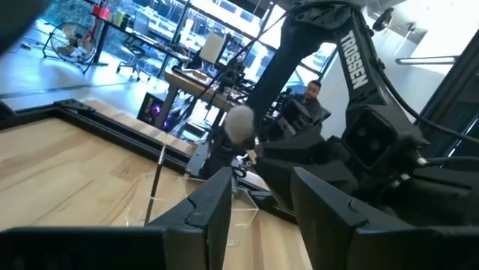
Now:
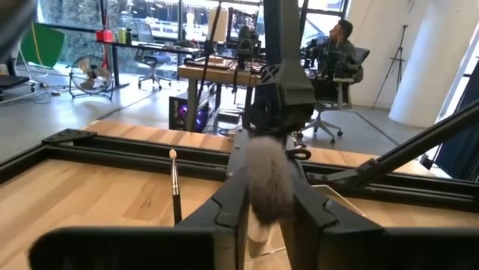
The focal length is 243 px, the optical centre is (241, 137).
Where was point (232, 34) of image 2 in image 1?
[222, 58]
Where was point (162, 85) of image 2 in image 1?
[141, 77]
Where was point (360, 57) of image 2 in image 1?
[322, 116]
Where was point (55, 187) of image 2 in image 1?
[61, 139]
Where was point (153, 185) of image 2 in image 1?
[131, 160]
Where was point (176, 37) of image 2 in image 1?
[170, 37]
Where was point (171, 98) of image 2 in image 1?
[147, 94]
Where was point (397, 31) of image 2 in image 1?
hidden
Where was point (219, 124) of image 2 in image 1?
[184, 132]
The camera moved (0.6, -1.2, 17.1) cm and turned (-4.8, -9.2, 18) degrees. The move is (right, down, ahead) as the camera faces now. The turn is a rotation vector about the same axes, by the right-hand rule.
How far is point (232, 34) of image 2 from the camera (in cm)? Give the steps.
In image 1: (222, 58)
Lens distortion: small
Without the rotation = (222, 58) rotated by (4.8, 9.2, -18) degrees = (233, 40)
Shift in y = 40 − 34 = 6 px, too small to triangulate
Depth ≈ 227.8 cm
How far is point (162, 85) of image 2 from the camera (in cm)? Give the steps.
In image 1: (141, 77)
Lens distortion: small
Without the rotation = (141, 77) rotated by (4.8, 9.2, -18) degrees = (166, 86)
Shift in x = 166 − 162 = 4 px, too small to triangulate
Depth ≈ 415.6 cm
